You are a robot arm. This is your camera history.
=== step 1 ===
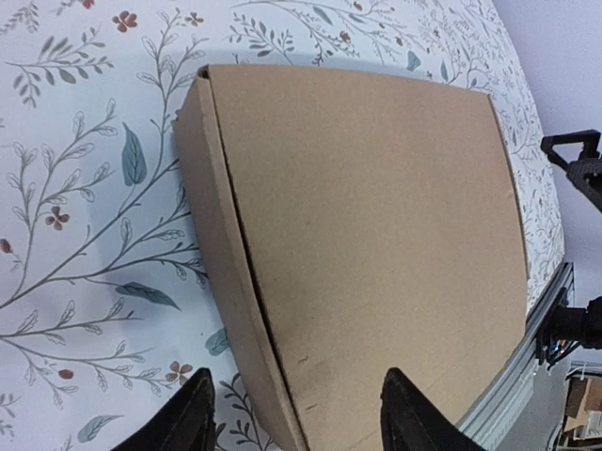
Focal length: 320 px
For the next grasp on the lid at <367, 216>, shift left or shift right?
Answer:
Right
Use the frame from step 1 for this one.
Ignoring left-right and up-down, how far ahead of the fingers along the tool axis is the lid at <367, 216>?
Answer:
Approx. 2.7 inches
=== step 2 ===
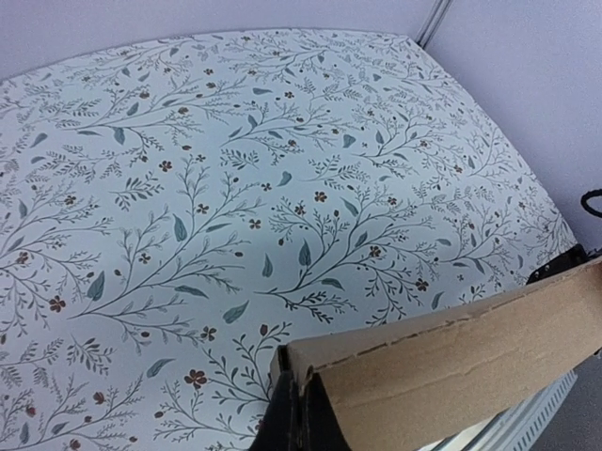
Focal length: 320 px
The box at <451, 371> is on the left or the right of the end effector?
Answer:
Right
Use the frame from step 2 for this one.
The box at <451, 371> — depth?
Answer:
Approx. 5.6 inches
